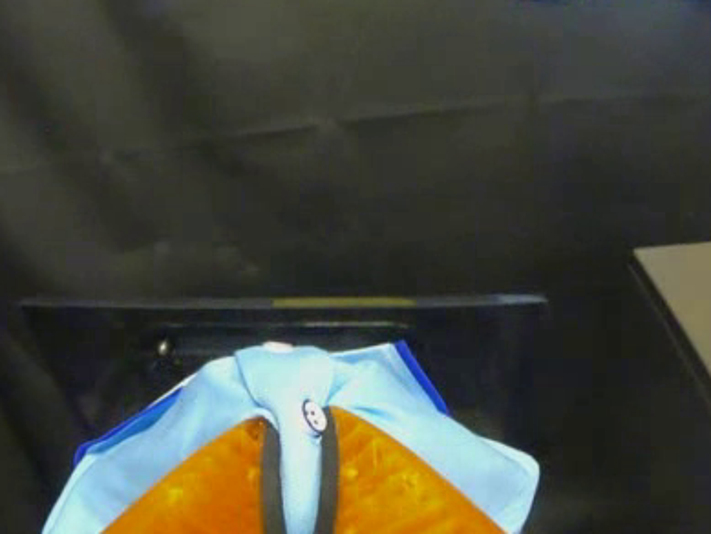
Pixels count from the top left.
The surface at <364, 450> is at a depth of 4.8 in.
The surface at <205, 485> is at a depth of 4.2 in.
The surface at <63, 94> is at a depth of 27.2 in.
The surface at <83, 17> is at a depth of 25.6 in.
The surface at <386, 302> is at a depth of 15.1 in.
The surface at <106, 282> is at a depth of 33.5 in.
